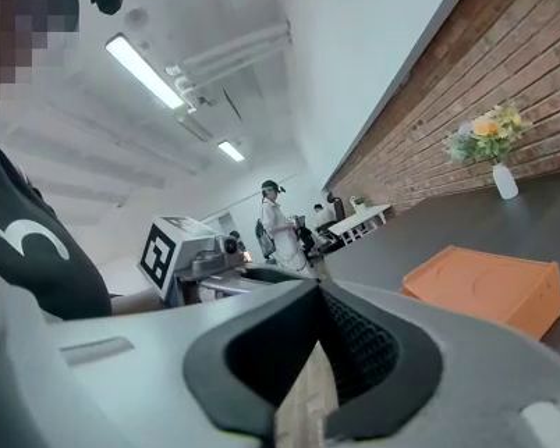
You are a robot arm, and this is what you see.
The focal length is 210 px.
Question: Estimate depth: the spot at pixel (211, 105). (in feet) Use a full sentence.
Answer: Seen from the camera, the spot at pixel (211, 105) lies at a depth of 8 ft.

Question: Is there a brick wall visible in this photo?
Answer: Yes, there is.

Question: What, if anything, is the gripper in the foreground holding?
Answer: The gripper does not appear to be holding anything.

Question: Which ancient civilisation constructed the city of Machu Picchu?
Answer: Machu Picchu was constructed by the Inca civilisation.

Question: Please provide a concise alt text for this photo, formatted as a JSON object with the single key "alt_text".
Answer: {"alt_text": "Tilted view past a dark gripper in a bright room, with an orange container and a vase of flowers on a dark surface beside a brick wall, and people in the background."}

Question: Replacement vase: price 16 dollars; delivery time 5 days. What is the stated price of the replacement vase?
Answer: 16 dollars

